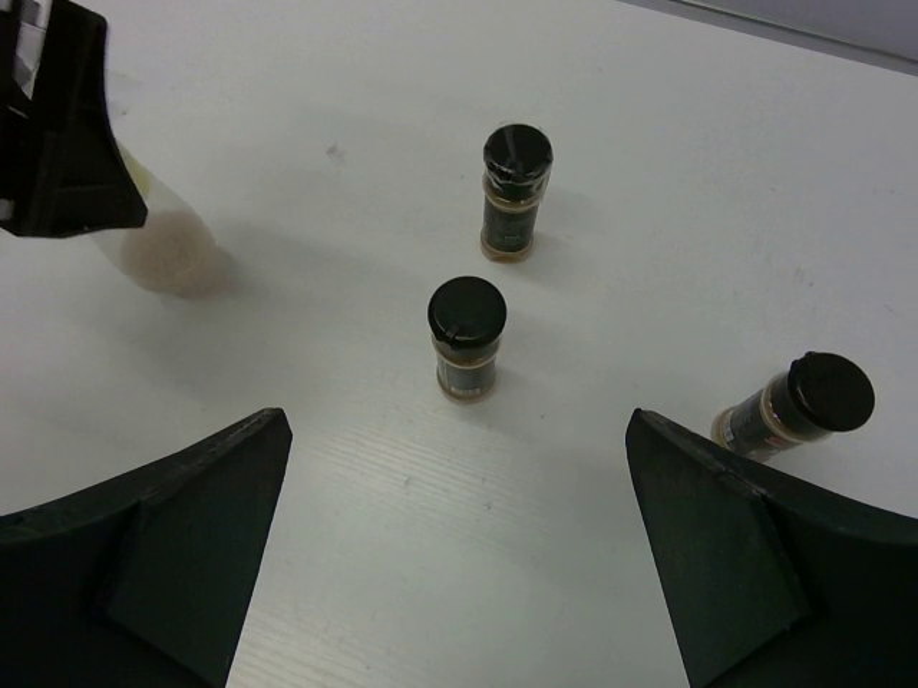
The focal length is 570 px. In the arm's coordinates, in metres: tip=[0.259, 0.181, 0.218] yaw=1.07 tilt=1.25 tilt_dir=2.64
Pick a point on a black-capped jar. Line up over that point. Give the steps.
Black-capped jar: pixel (466, 311)
Where the gripper would land: (464, 512)
Error right in the image ≈ 0.003 m
Error up in the image ≈ 0.087 m
Image right, in the arm's axes = (cos(yaw), sin(yaw)) = (cos(1.07), sin(1.07)) = (0.480, 0.877)
Image up, in the arm's axes = (-sin(yaw), cos(yaw)) = (-0.877, 0.480)
Move = error right · image right + error up · image up = 0.003 · (0.480, 0.877) + 0.087 · (-0.877, 0.480) = (-0.075, 0.044) m
Goal = tip + move = (0.259, 0.181) + (-0.075, 0.044) = (0.184, 0.225) m
Length of the move = √((-0.075)² + 0.044²) = 0.087 m
Lined up to begin with (within 0.02 m)? 0.087 ≥ 0.02, so no
